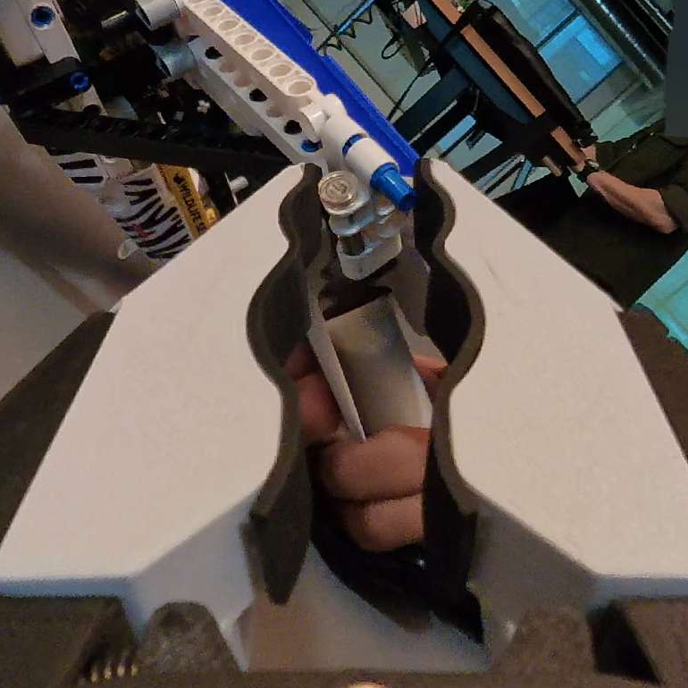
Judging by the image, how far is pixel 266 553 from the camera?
0.075 meters

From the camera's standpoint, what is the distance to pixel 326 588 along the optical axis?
25.8cm

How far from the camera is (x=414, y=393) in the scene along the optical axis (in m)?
0.242

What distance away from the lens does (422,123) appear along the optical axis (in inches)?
73.65

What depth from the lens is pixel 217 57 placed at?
7.03 inches

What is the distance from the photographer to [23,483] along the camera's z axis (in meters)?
0.076

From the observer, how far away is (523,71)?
1.724 meters

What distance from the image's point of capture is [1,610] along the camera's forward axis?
0.219 ft

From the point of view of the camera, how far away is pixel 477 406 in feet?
0.270
